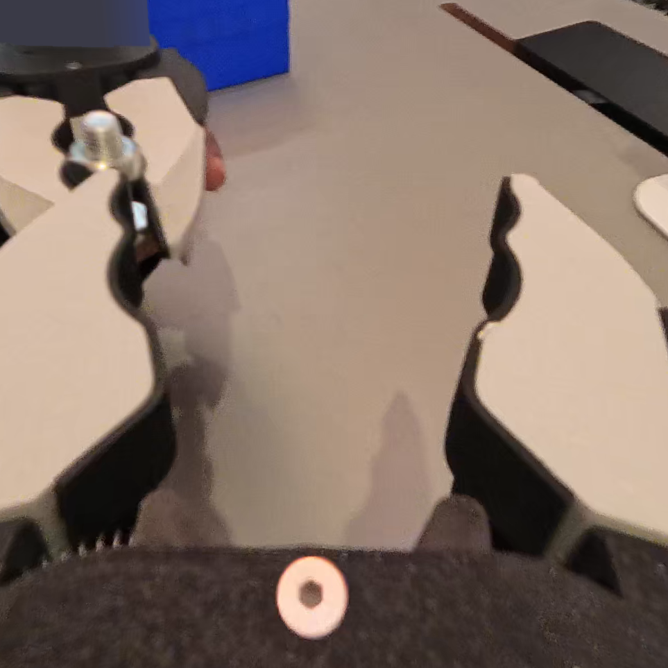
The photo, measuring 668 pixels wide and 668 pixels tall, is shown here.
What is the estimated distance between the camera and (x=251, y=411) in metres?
0.30

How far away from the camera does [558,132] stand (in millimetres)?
414

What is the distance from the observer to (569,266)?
96mm

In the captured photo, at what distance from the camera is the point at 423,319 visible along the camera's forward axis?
32.2 centimetres

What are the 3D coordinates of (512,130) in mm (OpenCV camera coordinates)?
(143, -165, 420)

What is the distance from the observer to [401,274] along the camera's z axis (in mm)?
342

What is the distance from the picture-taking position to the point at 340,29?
1.804 ft

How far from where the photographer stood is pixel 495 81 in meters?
0.47

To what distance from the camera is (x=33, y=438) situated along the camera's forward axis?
0.07 metres

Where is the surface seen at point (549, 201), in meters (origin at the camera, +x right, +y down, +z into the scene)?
(0.044, -0.028, 0.110)

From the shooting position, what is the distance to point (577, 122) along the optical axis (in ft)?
1.38

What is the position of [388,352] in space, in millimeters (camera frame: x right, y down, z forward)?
(30, 4, 311)
